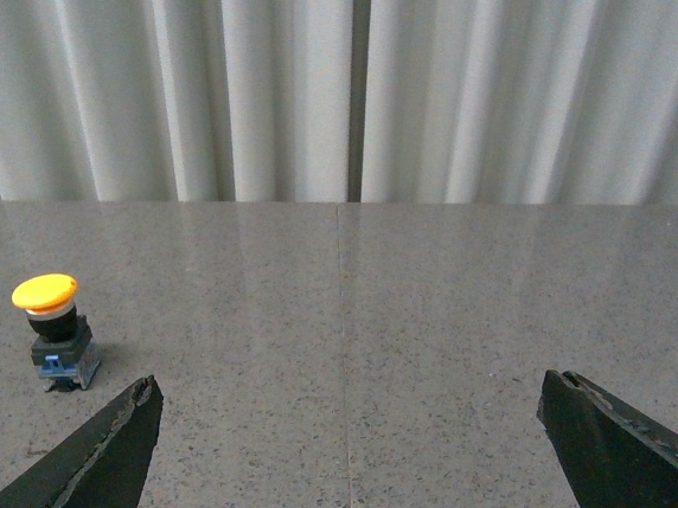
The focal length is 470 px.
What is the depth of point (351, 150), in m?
0.653
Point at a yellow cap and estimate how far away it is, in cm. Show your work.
Position in the image: (44, 294)
Edge pixels: (13, 293), (75, 293)
Span in the image = 75 - 13 = 62 px
Actual span ≈ 3.8 cm
Depth = focal length * actual span / span in the image = 470 * 3.8 / 62 = 28.8 cm
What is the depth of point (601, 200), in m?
0.674
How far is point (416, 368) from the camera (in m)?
0.349
